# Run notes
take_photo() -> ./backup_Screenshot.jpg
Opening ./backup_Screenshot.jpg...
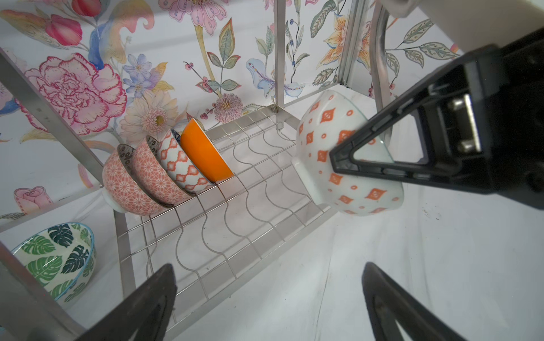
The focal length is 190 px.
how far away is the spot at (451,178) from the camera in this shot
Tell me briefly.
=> Somewhere near 10 centimeters.
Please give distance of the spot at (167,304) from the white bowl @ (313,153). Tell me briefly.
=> Just about 12 centimeters.
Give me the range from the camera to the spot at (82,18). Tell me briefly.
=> Roughly 31 centimeters from the viewpoint.
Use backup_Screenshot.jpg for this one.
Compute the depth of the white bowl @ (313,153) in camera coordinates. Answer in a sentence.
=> It's about 14 centimeters away.
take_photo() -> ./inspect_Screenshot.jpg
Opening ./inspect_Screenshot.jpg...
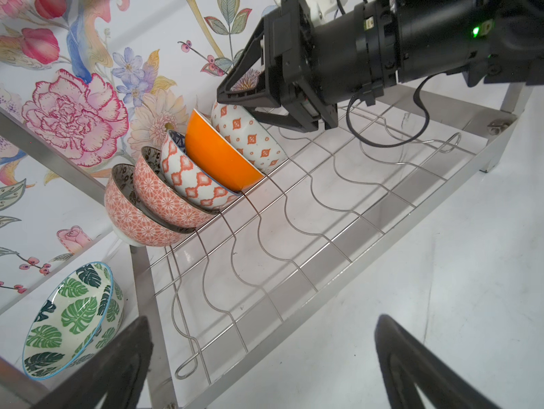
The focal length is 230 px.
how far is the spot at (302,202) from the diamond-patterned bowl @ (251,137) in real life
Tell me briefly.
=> Around 11 centimeters, point to point.
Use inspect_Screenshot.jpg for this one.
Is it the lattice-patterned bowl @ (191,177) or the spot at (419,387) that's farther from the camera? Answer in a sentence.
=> The lattice-patterned bowl @ (191,177) sits farther back.
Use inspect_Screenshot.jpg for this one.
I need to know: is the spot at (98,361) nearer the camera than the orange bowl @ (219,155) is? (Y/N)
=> Y.
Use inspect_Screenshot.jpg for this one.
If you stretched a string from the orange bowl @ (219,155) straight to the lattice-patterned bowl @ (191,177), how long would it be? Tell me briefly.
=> Approximately 4 centimeters.
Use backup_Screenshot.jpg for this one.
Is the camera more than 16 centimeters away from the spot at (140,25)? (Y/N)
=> Y.
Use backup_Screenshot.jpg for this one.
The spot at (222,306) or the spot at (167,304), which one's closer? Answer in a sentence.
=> It's the spot at (167,304).
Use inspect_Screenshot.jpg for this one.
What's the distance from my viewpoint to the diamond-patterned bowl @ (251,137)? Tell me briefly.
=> Somewhere near 24 centimeters.
